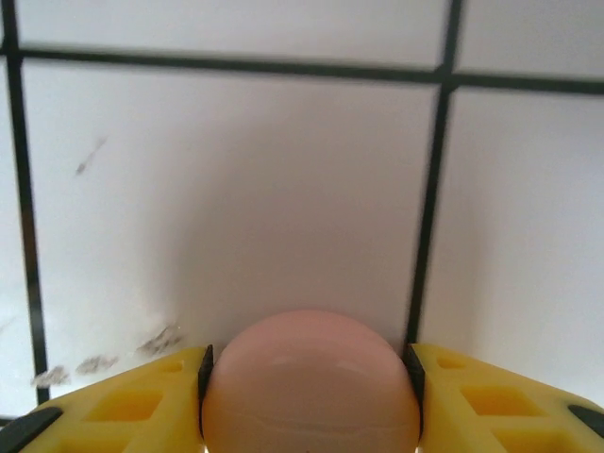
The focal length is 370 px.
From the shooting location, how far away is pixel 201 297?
3.77 inches

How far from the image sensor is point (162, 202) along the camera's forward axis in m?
0.09

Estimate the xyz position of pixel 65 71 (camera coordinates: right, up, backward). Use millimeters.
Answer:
(-55, 37, -86)

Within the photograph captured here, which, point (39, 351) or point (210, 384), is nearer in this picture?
point (210, 384)

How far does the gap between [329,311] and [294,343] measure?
19 millimetres

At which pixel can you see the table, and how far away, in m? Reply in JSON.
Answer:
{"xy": [237, 189], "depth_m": 0.090}

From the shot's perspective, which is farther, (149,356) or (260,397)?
(149,356)

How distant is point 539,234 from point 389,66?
0.05 metres

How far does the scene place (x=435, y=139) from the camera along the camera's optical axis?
85mm

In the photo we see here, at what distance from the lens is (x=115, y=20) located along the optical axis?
0.272 ft

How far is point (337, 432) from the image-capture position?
0.08 meters

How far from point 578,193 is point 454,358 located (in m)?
0.05

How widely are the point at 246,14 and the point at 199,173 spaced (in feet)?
0.12

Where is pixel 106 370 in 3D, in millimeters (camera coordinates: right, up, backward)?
(-54, -38, -101)

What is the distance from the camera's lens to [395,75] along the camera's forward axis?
0.08 m

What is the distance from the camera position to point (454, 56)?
8.2 centimetres

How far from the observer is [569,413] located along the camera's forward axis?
2.32 inches
